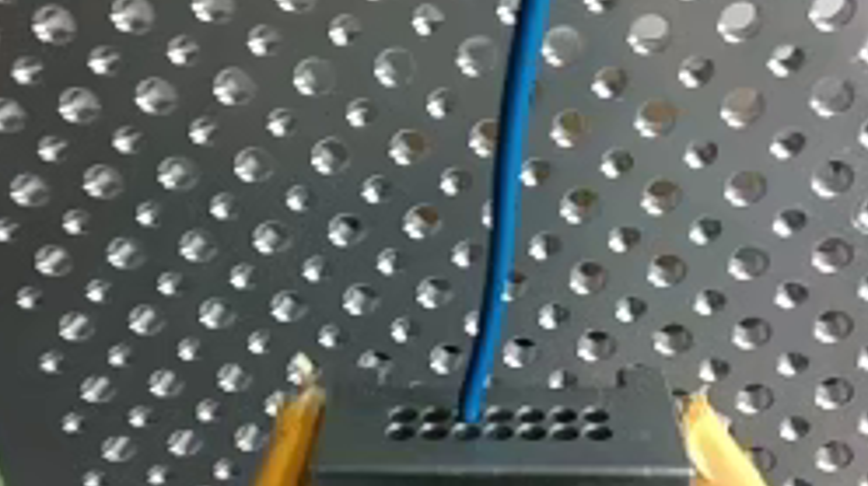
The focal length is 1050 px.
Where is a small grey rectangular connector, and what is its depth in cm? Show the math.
Position in the image: (565, 473)
Edge pixels: (312, 467), (683, 454)
Size in pixels = √((683 − 312)² + (467 − 454)²) = 371 px
Physical size ≈ 4.0 cm
Depth = focal length × physical size / size in pixels = 1050 × 4.0 / 371 = 11.3 cm
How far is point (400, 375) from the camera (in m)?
0.29
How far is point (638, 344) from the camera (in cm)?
27.7
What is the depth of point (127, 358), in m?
0.29
